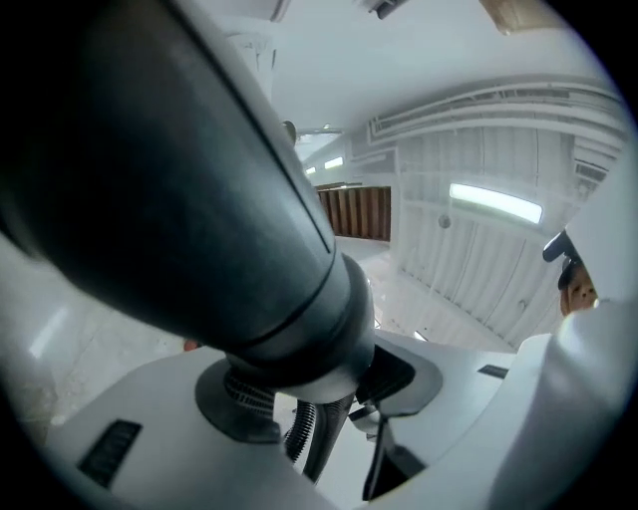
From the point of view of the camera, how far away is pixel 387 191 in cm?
276.9

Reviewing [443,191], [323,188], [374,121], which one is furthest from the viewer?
[323,188]

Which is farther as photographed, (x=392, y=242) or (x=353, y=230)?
(x=353, y=230)

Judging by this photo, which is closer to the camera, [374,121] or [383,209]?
[374,121]

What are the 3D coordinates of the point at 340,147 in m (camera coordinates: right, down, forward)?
(0.616, -2.989, 3.571)

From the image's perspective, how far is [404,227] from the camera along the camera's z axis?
2770 millimetres

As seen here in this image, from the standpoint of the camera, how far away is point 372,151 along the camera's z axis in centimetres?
264.8

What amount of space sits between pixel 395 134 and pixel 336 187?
5.872ft

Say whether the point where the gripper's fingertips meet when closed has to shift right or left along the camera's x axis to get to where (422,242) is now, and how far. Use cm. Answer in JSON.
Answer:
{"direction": "right", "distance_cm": 200.6}

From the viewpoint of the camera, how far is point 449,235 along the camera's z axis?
1.995 m

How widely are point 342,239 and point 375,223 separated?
38.71 inches

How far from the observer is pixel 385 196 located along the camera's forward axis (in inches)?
113.19

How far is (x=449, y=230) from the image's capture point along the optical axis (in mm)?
1968

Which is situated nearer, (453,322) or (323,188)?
(453,322)

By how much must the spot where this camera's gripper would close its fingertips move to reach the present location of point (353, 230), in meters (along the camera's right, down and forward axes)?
(0.898, -0.734, 3.653)

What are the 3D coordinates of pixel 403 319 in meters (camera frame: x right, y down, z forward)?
(2.337, 1.704, 3.650)

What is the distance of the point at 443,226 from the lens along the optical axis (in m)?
1.759

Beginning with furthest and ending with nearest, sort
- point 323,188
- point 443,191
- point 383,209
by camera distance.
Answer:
point 323,188 → point 383,209 → point 443,191

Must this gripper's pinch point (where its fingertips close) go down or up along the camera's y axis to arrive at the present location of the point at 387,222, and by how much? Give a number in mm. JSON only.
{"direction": "up", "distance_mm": 816}

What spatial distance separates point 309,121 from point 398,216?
2391 millimetres

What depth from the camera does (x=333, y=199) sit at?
3646 mm

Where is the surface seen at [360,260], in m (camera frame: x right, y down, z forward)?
(0.875, 0.068, 3.043)

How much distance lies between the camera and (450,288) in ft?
7.195

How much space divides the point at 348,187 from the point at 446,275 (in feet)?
8.981

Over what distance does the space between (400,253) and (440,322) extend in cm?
171.8

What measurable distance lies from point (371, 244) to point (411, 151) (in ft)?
6.986

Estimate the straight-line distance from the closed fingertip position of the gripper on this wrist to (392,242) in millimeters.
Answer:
3383
